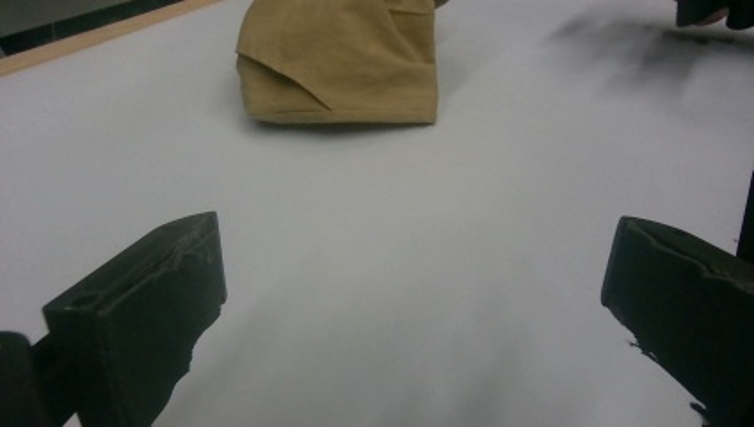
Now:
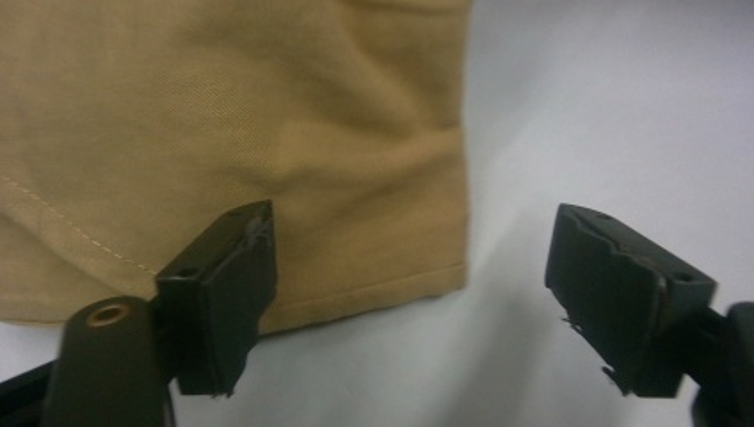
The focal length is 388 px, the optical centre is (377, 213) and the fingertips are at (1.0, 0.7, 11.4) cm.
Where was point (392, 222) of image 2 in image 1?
[409, 90]
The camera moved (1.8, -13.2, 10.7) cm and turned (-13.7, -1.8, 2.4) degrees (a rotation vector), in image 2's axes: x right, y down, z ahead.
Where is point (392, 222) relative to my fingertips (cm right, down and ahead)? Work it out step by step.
Match in image 1: (409, 90)
Lens distortion: small
Without the rotation = (409, 90) rotated by (13.7, 1.8, -2.4) degrees = (418, -25)
Disparity in y = -25 - 222 = -247 px
Pixels from centre = -25 - 213 = -238 px
Depth = (focal length * move down - pixels from centre * move ahead) / disparity = (388 * (-13.2) - (-238) * 10.7) / (-247) = (-5121.6 - (-2546.6)) / (-247) = -2575 / (-247) = 10.4 cm
Right of the camera = (x - centre x) * depth / focal length = (392 - 377) * 10.4 / 388 = 0.4 cm
Down from the camera = (y - centre y) * depth / focal length = (222 - 213) * 10.4 / 388 = 0.2 cm
Offset = (right, down, depth) - fingertips = (0.4, 0.2, 10.4) - (1.0, 0.7, 11.4) = (-0.6, -0.5, -1.0) cm
Is that point where the fingertips would close? yes
